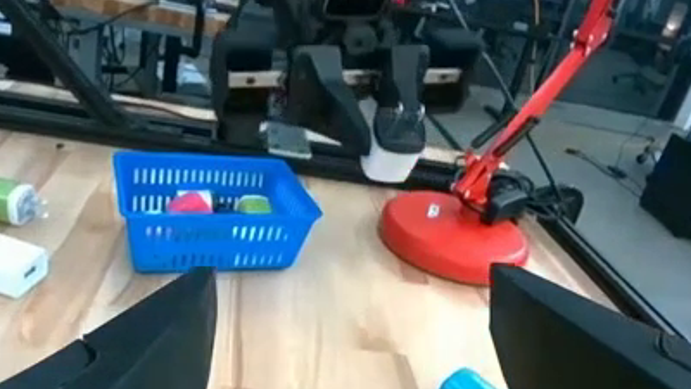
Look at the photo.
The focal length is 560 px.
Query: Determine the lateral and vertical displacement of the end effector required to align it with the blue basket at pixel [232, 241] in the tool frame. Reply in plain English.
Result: To line the gripper up with the blue basket at pixel [232, 241] in its own frame, it should move 7.1 cm left and 12.5 cm down.
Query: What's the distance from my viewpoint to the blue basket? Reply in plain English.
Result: Along the camera's viewing axis, the blue basket is 42.9 cm out.
